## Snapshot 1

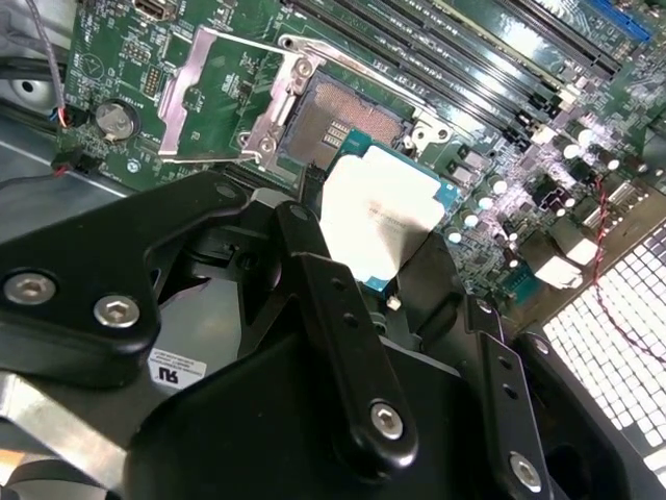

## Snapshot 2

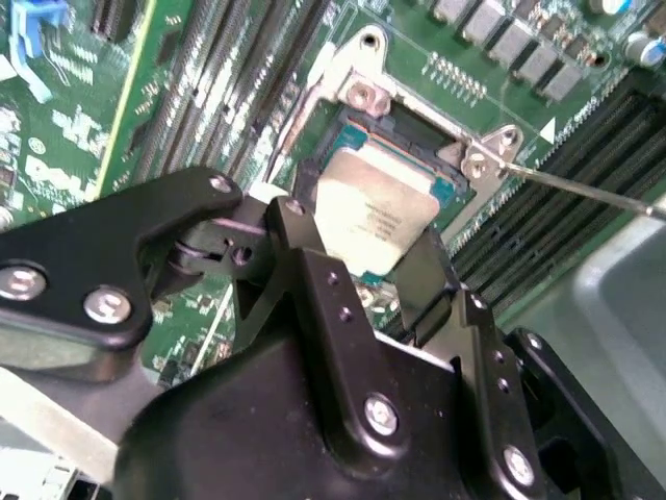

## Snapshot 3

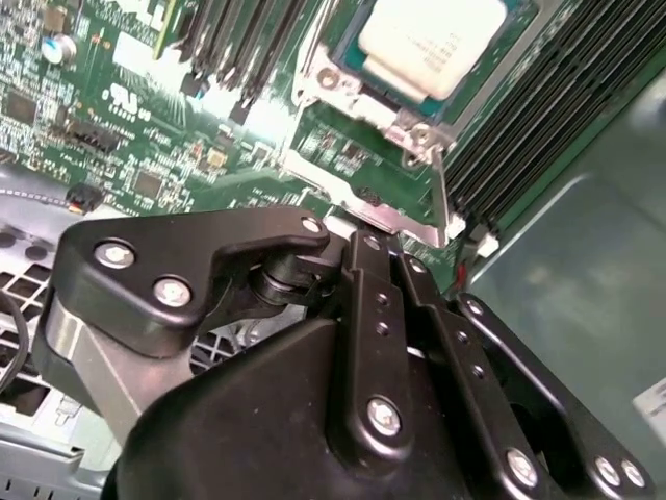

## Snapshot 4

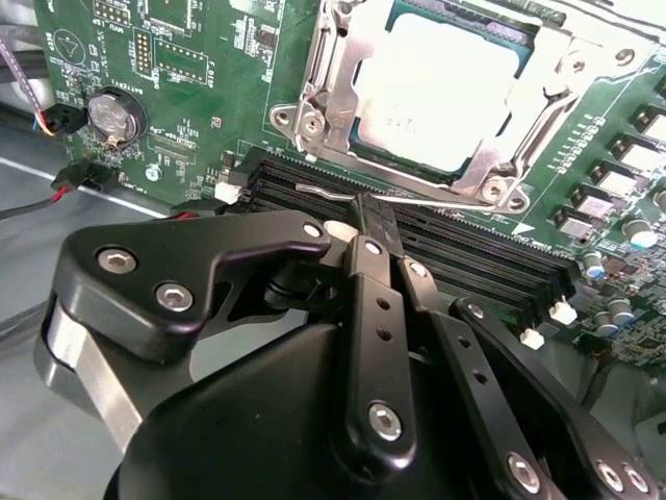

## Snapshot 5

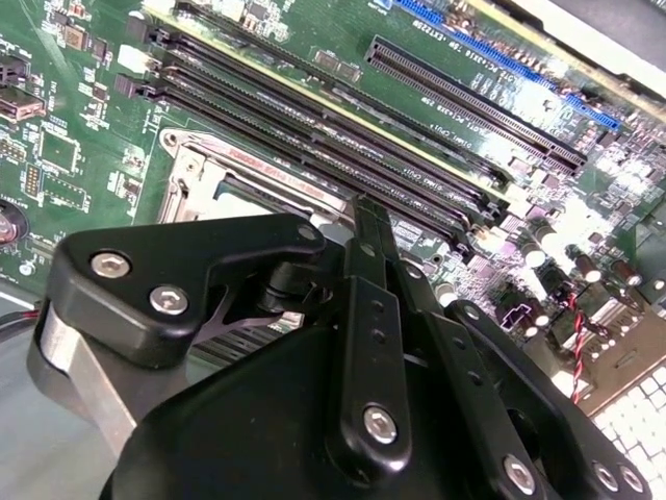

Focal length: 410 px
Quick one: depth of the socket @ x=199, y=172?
~0.172m

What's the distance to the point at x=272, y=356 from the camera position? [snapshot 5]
~0.076m

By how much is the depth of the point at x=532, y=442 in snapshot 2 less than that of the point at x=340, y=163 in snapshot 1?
0.061m

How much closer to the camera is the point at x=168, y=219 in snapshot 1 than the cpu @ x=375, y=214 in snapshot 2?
0.059m

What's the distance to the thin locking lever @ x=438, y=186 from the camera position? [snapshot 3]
~0.188m

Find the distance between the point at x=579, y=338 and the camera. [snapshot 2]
~0.158m

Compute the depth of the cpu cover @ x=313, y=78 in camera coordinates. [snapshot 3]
~0.163m

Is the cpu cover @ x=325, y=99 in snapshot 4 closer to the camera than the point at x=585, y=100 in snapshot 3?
yep

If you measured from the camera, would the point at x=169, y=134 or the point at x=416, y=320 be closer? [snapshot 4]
the point at x=416, y=320

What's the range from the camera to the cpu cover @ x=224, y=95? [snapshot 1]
~0.218m

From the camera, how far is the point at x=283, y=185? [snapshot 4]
~0.168m

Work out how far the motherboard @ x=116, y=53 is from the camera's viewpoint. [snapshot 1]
~0.207m

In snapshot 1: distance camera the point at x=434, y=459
~0.069m

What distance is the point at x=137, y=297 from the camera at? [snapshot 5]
~0.069m

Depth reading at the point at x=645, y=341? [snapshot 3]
~0.127m

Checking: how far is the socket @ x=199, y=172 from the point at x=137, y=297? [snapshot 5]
~0.112m

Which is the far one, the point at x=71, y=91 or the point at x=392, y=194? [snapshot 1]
the point at x=71, y=91

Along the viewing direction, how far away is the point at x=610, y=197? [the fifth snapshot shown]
~0.165m

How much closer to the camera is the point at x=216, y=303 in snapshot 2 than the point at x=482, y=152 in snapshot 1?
0.045m

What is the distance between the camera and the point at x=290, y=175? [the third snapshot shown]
~0.191m

